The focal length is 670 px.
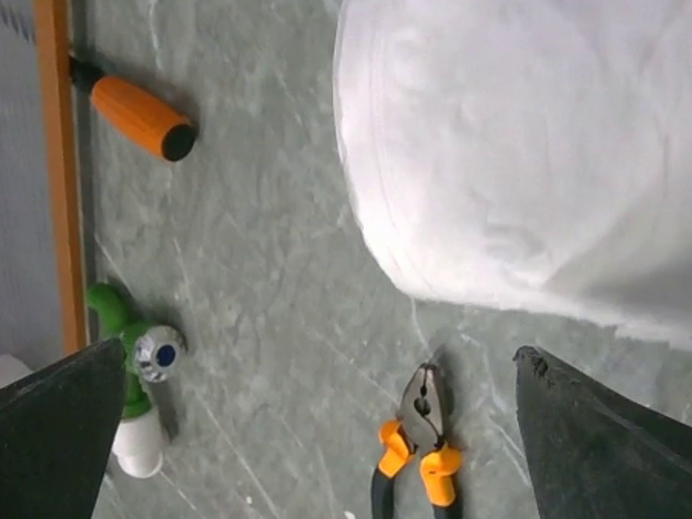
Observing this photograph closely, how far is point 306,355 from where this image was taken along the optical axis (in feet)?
1.256

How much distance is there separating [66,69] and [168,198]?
0.090m

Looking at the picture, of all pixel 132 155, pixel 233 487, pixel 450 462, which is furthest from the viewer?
pixel 233 487

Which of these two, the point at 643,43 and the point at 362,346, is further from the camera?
the point at 362,346

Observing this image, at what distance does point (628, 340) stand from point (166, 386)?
1.148 feet

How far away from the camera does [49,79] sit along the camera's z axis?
0.374 metres

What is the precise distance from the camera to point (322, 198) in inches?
12.70

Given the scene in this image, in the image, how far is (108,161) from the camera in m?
0.420

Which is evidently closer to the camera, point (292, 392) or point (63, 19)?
point (63, 19)

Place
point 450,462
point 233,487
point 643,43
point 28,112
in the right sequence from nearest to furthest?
point 643,43 → point 450,462 → point 28,112 → point 233,487

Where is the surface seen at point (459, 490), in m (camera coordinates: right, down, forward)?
(0.060, 0.123, 0.352)

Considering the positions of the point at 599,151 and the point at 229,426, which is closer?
the point at 599,151

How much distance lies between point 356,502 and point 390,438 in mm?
93

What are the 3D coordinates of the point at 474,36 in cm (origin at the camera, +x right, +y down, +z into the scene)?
(2.6, -4.5, 13.6)

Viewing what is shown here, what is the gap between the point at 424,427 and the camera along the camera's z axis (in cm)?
33.0

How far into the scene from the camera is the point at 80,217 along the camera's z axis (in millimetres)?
466

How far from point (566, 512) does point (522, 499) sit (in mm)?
234

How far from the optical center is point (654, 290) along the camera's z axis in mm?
138

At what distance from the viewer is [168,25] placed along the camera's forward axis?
13.26 inches

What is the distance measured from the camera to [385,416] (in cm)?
36.3

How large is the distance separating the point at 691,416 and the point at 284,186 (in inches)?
8.13

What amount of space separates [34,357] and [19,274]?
10.6cm

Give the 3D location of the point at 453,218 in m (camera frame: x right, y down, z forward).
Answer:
(0.024, -0.009, 0.152)
